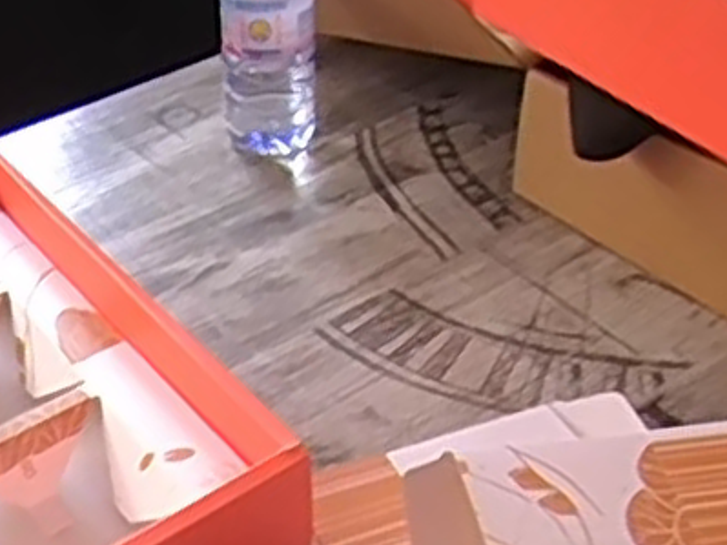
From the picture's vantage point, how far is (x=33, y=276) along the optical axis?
590mm

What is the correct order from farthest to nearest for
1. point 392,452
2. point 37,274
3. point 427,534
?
point 37,274 → point 392,452 → point 427,534

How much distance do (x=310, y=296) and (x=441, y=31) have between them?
0.183 m

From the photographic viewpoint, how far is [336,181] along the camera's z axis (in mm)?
733

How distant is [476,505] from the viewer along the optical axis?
478 millimetres

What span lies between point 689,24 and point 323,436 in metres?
0.250

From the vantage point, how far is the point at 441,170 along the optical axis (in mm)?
742

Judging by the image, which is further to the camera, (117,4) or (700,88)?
(117,4)

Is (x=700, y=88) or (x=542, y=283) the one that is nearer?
(x=700, y=88)

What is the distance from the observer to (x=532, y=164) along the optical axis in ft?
2.270

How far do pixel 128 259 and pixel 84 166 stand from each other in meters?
0.102

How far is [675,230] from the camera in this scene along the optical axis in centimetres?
63.8

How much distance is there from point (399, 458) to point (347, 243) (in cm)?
18.4

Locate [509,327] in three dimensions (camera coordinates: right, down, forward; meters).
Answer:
(0.075, 0.029, 0.625)

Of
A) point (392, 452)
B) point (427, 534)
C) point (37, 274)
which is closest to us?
point (427, 534)

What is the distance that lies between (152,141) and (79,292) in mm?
206

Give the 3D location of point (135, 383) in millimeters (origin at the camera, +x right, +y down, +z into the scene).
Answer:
(-107, 53, 530)

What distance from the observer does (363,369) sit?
0.599 metres

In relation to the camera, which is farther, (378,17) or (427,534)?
(378,17)

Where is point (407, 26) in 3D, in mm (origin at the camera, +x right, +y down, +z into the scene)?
(25, -152, 719)

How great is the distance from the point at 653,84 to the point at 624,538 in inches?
8.53

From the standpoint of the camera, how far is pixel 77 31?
1088mm

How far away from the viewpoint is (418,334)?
0.620 meters
